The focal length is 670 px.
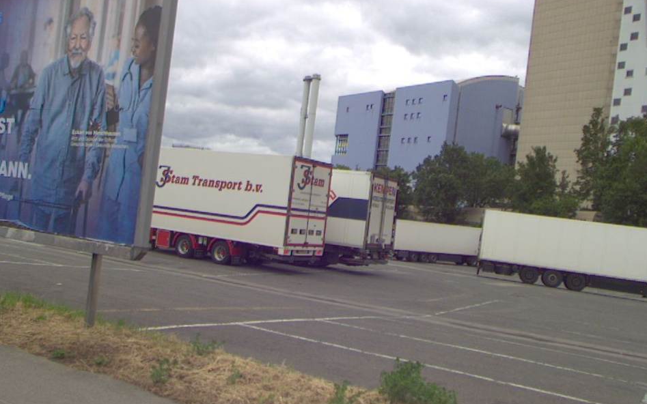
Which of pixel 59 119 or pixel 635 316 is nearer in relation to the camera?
pixel 59 119

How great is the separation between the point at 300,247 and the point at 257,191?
2.42 m

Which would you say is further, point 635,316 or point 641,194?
point 641,194

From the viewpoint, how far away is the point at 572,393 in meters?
8.07

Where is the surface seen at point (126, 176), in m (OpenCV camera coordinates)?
(-1.93, -0.24, 6.53)

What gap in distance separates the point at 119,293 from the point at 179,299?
1080 millimetres

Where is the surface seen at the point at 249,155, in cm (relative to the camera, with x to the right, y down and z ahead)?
(-265, -156, 2395)

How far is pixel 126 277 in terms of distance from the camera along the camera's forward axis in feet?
51.0

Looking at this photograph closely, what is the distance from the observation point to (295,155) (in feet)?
76.1

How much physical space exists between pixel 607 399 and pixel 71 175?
6.63m

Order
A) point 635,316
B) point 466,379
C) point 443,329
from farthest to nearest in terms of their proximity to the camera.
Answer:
point 635,316, point 443,329, point 466,379

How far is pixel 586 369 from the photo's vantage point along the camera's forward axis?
10.5 m

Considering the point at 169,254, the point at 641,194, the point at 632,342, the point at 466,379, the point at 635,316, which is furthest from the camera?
the point at 641,194

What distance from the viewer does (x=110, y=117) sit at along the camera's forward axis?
664 centimetres

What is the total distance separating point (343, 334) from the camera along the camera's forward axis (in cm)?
1063

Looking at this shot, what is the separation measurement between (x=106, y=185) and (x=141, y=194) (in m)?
0.52

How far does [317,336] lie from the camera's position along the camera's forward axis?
9.98 m

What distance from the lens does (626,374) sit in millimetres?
10467

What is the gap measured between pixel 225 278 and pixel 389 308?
552cm

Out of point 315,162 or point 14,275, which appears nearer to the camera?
point 14,275

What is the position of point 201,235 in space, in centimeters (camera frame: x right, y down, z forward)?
(-456, 119, 2493)

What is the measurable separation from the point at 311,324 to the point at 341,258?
16171mm

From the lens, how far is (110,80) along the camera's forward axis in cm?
676
